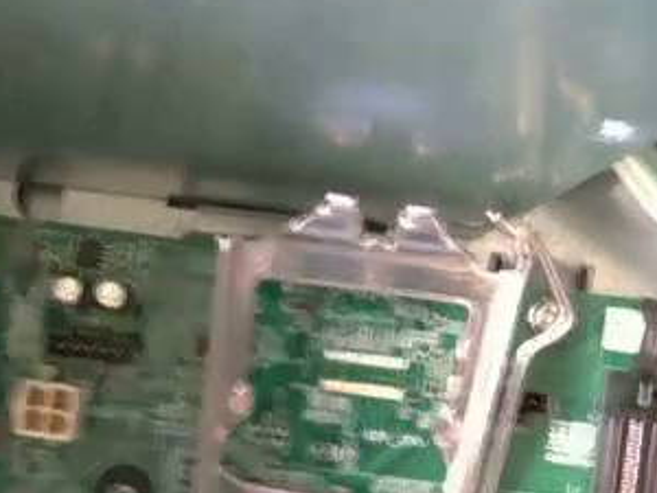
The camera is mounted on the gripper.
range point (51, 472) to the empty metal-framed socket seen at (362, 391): 2.4 in
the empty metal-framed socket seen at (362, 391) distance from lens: 6.4 in
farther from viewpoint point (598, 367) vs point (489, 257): point (598, 367)
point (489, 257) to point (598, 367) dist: 1.6 in
